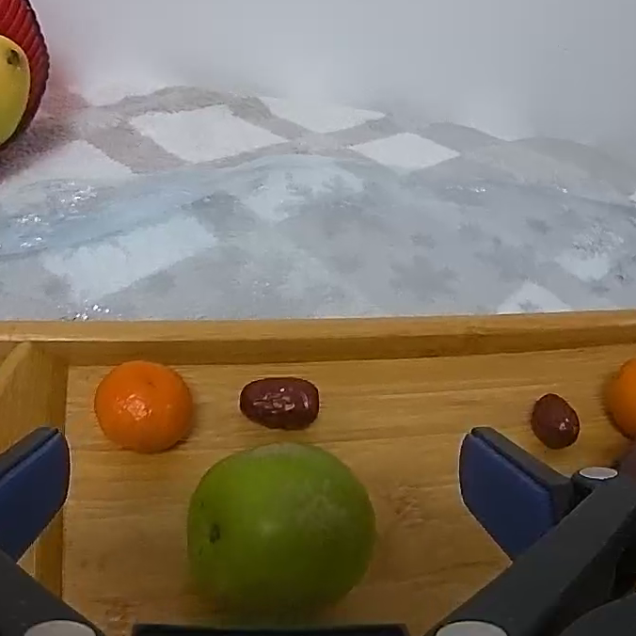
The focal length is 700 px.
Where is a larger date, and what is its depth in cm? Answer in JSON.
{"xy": [279, 403], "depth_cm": 27.6}
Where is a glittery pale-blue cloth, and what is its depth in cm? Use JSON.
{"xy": [369, 230], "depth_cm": 42.8}
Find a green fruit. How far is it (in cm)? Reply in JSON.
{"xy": [279, 526], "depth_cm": 19.3}
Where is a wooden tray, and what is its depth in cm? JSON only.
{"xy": [329, 333], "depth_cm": 31.0}
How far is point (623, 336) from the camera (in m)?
0.347
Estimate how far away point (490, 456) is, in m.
0.124
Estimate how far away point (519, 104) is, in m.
0.646
